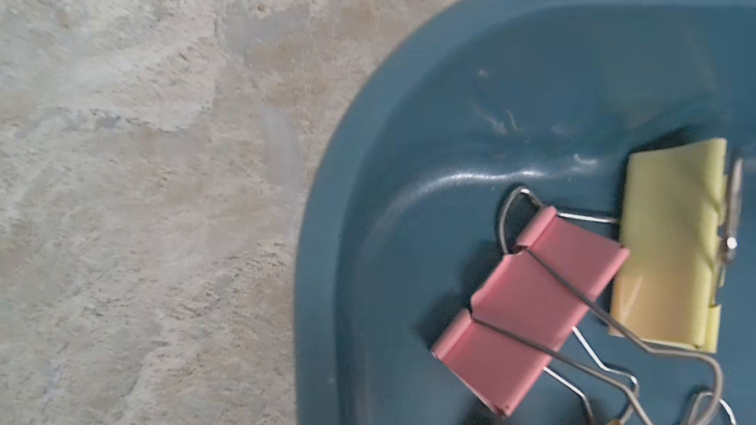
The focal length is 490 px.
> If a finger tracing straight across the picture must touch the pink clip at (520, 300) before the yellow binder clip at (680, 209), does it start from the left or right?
Left
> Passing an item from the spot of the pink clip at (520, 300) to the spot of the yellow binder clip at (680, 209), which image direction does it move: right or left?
Right
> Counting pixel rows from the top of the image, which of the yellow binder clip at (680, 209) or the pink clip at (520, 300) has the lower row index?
The yellow binder clip
